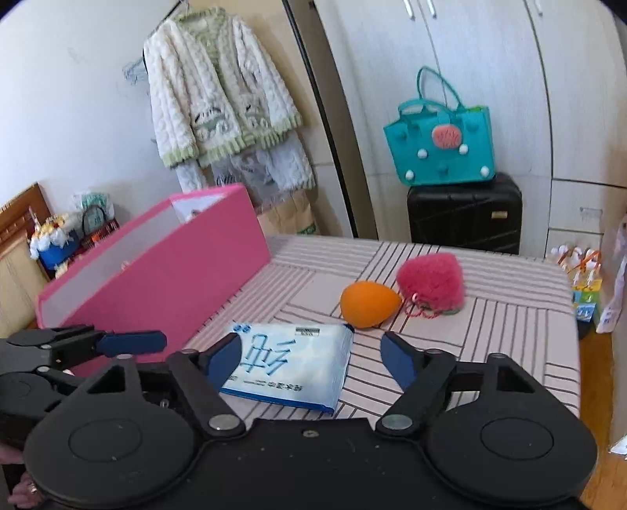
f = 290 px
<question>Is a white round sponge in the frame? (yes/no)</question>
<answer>No.</answer>
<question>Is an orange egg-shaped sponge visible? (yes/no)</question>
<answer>Yes.</answer>
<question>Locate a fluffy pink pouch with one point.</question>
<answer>[431, 281]</answer>
